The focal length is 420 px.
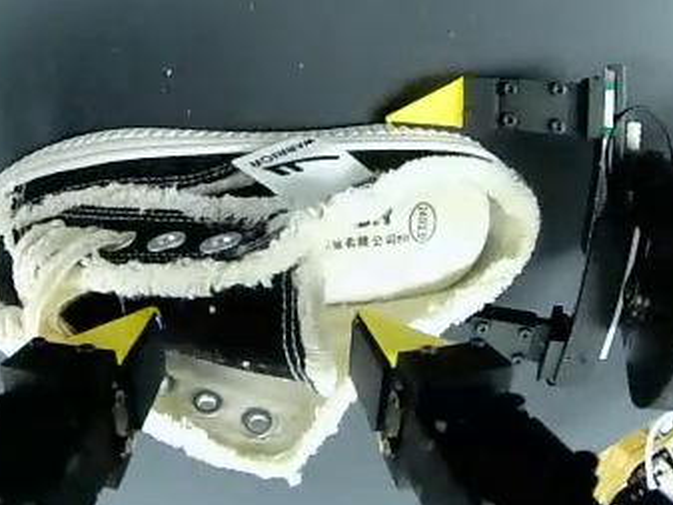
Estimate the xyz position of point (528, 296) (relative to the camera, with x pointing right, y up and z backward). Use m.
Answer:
(0.111, -0.030, -0.227)

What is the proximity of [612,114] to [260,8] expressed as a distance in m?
0.151

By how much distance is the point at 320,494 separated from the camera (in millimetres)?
275

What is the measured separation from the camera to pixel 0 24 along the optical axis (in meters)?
0.137

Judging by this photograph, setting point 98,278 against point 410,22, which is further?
point 410,22

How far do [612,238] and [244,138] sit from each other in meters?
0.154

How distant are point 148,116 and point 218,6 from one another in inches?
2.30

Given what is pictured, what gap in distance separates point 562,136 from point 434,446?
0.184m

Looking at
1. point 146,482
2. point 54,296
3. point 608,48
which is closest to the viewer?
point 54,296

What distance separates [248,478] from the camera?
261 millimetres

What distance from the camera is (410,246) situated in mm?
175

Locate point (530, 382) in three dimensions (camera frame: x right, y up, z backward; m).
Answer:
(0.131, -0.092, -0.254)

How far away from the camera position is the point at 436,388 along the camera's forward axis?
0.077m

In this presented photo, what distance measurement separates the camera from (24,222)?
12.7cm

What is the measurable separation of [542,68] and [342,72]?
0.104 m

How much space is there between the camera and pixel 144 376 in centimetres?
9.5

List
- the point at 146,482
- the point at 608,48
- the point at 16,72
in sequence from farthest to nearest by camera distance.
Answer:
the point at 146,482 → the point at 608,48 → the point at 16,72

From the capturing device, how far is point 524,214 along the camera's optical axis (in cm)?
15.9

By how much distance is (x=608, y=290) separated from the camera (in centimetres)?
14.2

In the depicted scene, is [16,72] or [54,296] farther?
[16,72]

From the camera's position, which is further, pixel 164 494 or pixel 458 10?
pixel 164 494

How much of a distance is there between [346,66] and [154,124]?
0.089 meters

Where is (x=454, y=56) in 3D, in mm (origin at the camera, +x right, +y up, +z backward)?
(57, 85, -173)
